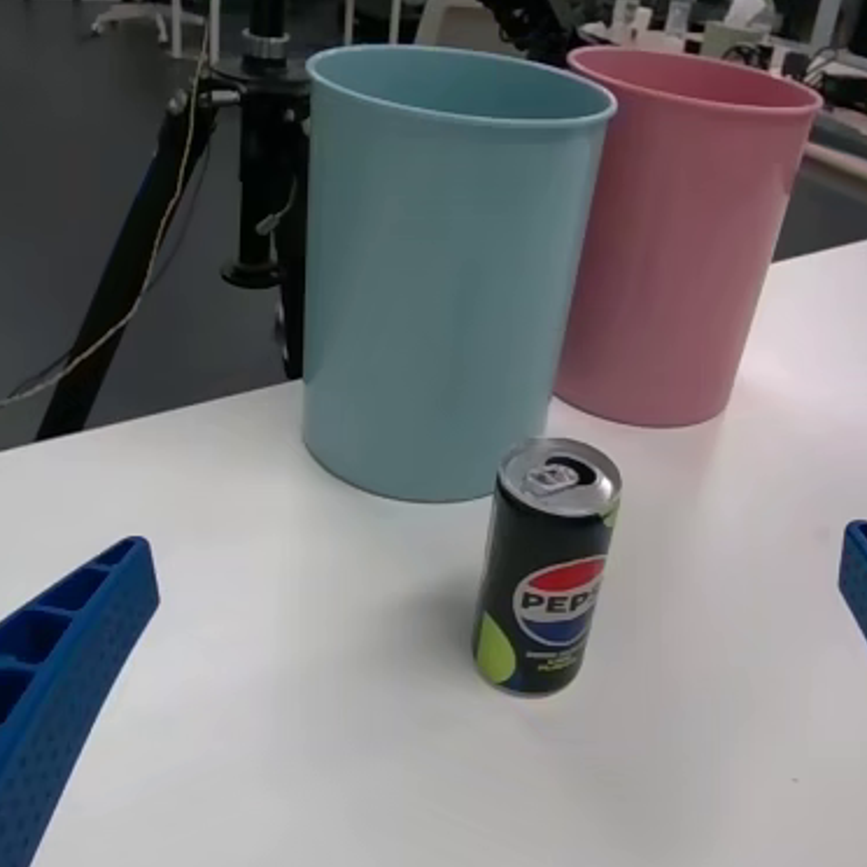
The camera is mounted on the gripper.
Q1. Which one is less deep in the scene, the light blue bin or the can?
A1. The can.

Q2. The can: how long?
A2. 111 mm.

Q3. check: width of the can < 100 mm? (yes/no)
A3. Yes.

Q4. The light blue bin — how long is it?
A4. 269 mm.

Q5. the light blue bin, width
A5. 145 mm.

